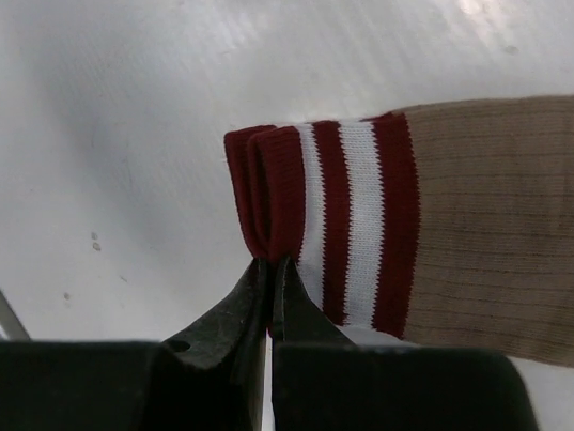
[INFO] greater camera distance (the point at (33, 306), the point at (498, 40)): The point at (33, 306)
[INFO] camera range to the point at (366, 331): 148 mm
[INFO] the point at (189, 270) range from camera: 179 mm
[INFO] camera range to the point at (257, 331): 85 mm
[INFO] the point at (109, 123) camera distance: 174 mm
